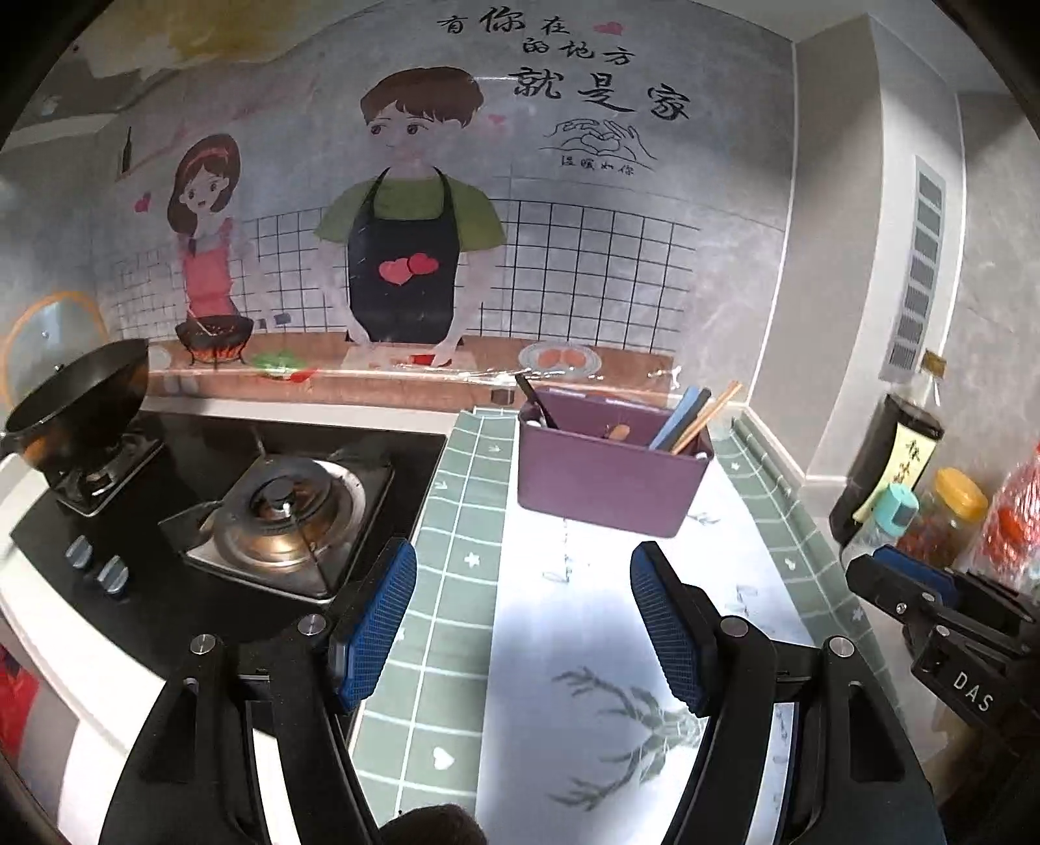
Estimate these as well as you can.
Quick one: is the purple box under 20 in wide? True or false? True.
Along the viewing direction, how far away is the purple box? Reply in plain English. The z-distance from the camera to the purple box is 15.2 in.
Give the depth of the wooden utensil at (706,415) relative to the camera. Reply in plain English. The estimated depth of the wooden utensil at (706,415) from the camera is 15.5 in.
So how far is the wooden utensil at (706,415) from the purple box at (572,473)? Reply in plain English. The direct distance between the wooden utensil at (706,415) and the purple box at (572,473) works out to 6.3 in.
